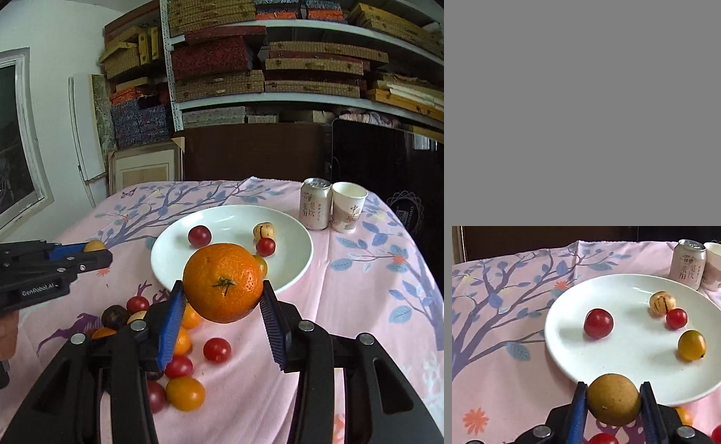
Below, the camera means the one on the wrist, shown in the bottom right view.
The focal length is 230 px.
Depth of the pink deer-print tablecloth @ x=494, y=327 from the viewer?
a) 13 inches
b) 28 inches
a
Who's closer to the camera, the yellow-brown fruit @ x=613, y=399 or the point at x=659, y=234?
a) the point at x=659, y=234
b) the yellow-brown fruit @ x=613, y=399
b
Can you tell how far the point at x=703, y=332 is from the camera?
a) 20 inches
b) 12 inches
c) 55 inches
d) 33 inches
b
